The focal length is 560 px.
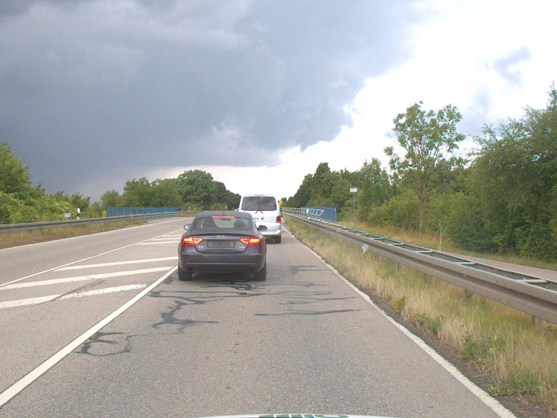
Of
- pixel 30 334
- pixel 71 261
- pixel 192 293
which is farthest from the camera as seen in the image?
pixel 71 261

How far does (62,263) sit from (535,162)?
14.3 meters

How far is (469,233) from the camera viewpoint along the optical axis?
1995cm

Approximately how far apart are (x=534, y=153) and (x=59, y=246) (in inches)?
651

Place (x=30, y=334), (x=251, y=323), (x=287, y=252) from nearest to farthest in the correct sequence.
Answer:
(x=30, y=334) < (x=251, y=323) < (x=287, y=252)

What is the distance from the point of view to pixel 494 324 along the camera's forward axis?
20.4 ft

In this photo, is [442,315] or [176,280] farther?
[176,280]

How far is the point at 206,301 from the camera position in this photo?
9.09m

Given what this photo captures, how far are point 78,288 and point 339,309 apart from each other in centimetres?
503

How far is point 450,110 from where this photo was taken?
26412 mm

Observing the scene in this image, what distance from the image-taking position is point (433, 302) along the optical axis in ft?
25.3

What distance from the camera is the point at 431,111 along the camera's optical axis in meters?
27.4

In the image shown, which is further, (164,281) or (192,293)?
(164,281)

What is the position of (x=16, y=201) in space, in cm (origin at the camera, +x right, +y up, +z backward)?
(-1510, 39, -3229)

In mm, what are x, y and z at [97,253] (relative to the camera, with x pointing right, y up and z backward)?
(-5835, -1365, -18070)

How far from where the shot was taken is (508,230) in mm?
18651

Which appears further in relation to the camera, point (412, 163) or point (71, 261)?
point (412, 163)

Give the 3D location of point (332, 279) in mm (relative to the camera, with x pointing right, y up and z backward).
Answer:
(1130, -1418, -11855)

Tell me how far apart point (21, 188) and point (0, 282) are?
26.4m

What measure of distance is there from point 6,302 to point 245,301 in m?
3.77

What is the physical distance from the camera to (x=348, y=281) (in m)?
11.5

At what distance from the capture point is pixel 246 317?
784cm

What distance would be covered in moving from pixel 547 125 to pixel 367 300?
9.83 m
